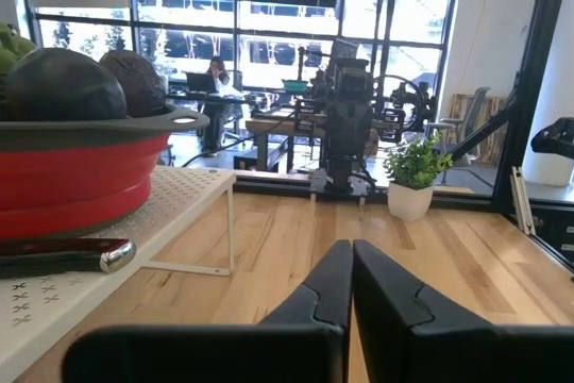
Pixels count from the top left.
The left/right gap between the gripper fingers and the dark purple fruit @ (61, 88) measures 15.5cm left.
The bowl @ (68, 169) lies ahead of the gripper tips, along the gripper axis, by 9.0cm.
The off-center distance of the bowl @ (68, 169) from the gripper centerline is 15.6cm left.
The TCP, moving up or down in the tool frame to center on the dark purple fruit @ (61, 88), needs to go 4.6cm up.
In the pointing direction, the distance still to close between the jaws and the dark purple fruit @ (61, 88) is 9.8cm.
